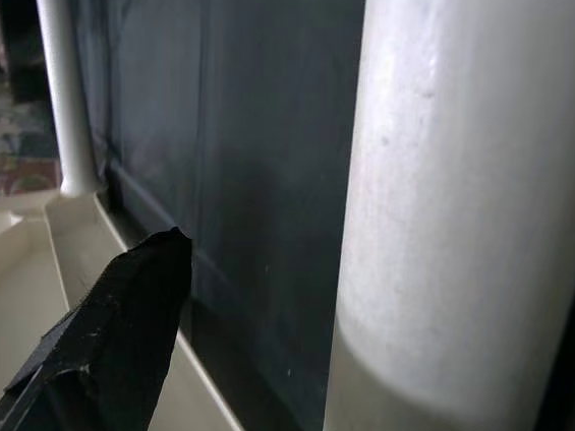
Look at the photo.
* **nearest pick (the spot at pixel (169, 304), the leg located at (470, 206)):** the leg located at (470, 206)
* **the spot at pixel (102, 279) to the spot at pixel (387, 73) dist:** 62 millimeters
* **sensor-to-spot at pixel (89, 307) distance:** 70 millimeters
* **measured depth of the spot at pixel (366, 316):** 70 millimeters
